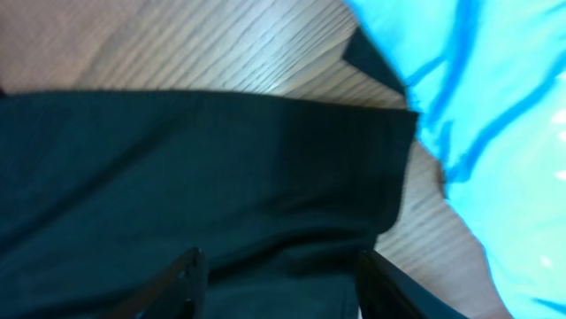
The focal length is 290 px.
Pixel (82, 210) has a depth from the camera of 29.5 cm.
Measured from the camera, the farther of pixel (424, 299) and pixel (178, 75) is pixel (178, 75).
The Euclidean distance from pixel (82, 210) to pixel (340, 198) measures 26.3 cm.
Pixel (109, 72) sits 25.2 cm from the camera.
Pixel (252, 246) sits 29.4 cm from the camera.
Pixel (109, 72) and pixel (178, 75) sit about 6.3 cm from each other.
